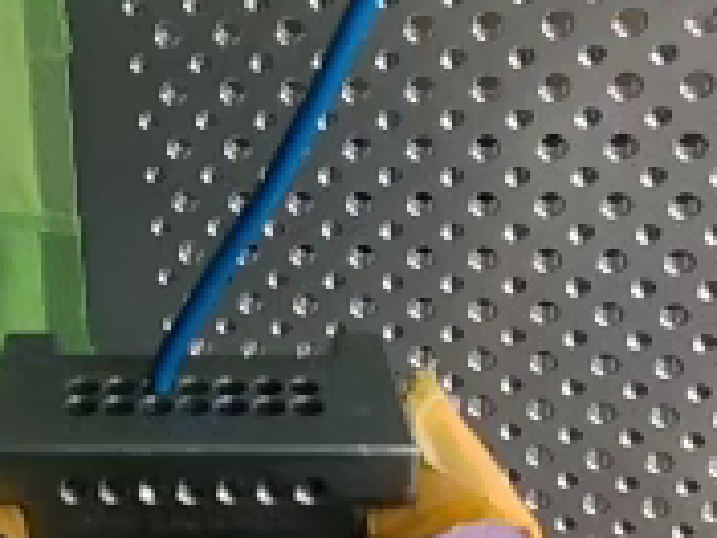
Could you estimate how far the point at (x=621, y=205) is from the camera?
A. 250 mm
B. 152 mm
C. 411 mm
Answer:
C. 411 mm
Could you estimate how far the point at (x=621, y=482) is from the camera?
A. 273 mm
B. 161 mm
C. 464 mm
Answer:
C. 464 mm
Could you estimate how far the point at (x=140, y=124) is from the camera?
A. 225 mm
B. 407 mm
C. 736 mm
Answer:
B. 407 mm
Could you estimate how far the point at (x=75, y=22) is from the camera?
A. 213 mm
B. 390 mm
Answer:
B. 390 mm
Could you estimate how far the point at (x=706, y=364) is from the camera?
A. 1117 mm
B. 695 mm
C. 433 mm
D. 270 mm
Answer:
C. 433 mm
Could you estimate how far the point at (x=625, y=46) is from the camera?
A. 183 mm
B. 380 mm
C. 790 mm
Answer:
B. 380 mm
